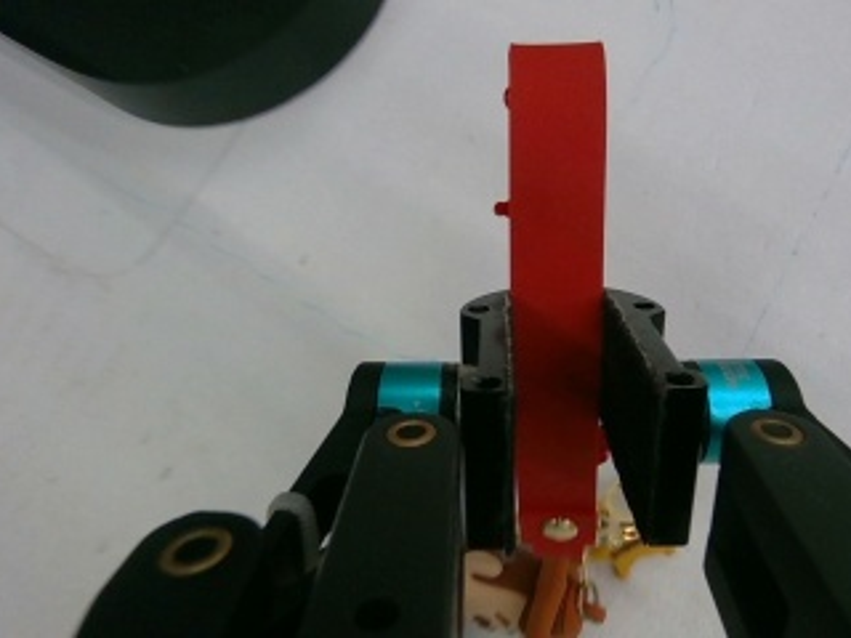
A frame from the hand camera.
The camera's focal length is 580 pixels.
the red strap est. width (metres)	0.017
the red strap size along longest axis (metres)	0.100
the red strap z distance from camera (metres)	0.096
